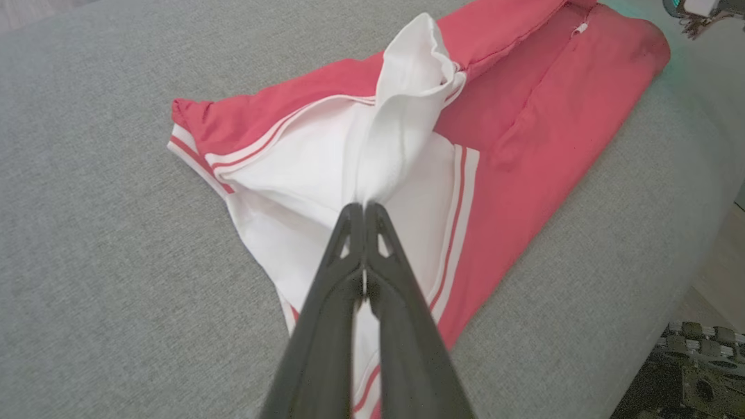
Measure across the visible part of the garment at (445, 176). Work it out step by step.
Real size: about 14.6 cm
Endpoints: (397, 36), (487, 296)
Size in the image = sqrt((487 - 397)^2 + (296 - 36)^2) = 275 px
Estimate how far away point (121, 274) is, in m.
0.169
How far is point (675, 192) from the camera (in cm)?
26.7
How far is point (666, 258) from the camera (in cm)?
24.2
